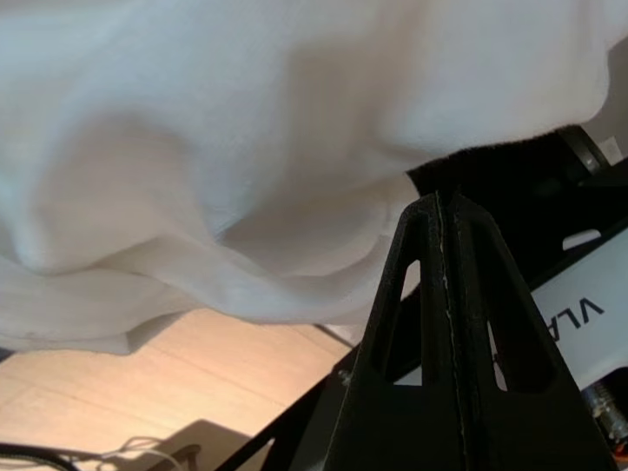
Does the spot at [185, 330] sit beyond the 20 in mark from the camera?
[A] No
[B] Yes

B

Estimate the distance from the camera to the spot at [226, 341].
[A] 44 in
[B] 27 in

A

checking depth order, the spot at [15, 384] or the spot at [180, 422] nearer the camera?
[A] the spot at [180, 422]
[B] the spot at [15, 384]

B

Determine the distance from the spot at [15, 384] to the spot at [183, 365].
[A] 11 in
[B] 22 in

A

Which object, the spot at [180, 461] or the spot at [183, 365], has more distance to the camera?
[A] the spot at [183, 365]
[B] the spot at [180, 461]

B

